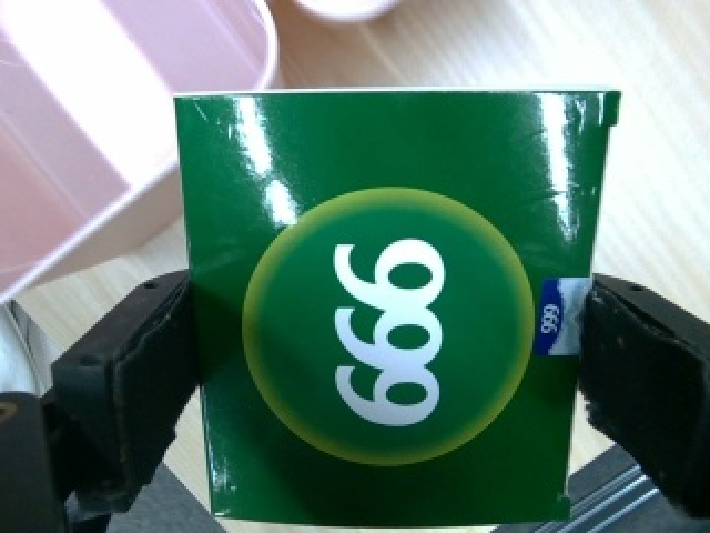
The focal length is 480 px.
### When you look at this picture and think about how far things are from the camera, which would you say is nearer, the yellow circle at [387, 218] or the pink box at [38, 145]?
the yellow circle

